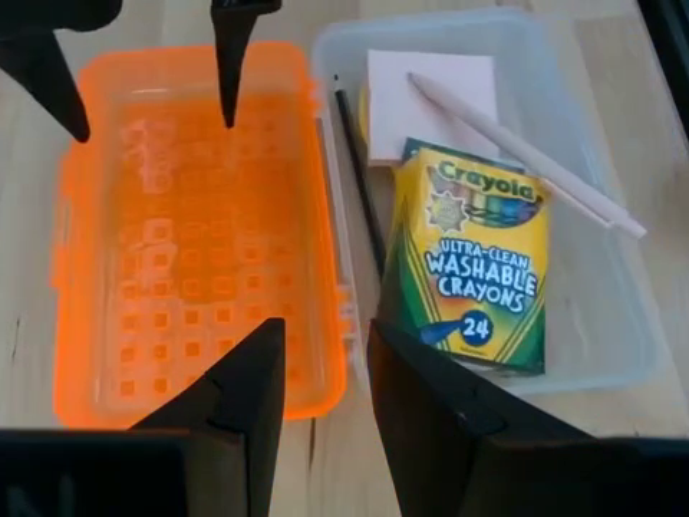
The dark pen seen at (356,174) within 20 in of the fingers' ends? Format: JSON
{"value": true}
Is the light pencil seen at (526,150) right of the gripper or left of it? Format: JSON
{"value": "right"}
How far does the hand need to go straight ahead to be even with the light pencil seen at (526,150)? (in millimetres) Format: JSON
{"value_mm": 146}
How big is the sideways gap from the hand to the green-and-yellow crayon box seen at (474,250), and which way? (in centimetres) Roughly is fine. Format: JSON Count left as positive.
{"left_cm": -8}
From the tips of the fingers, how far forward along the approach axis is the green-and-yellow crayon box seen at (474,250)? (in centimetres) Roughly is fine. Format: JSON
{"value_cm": 11}
